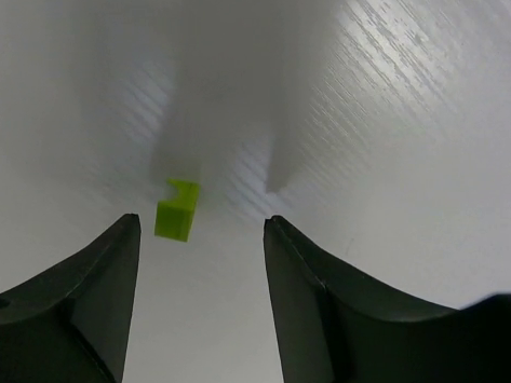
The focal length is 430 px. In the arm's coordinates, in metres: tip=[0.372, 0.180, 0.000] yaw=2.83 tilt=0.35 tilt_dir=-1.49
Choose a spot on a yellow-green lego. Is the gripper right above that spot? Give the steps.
Yellow-green lego: pixel (175, 214)
Spot straight below the gripper: (206, 195)
Offset right in the image ≈ -0.009 m
Offset up in the image ≈ 0.000 m
Image right, in the arm's axes = (cos(yaw), sin(yaw)) = (cos(2.83), sin(2.83)) = (-0.952, 0.307)
Image up, in the arm's axes = (-sin(yaw), cos(yaw)) = (-0.307, -0.952)
Move = offset right · image right + offset up · image up = -0.009 · (-0.952, 0.307) + 0.000 · (-0.307, -0.952) = (0.009, -0.003) m
Goal = tip + move = (0.372, 0.180) + (0.009, -0.003) = (0.381, 0.177) m
Distance to move = √(0.009² + (-0.003)²) = 0.009 m
Lined up (within 0.02 m)? 0.009 < 0.02, so yes
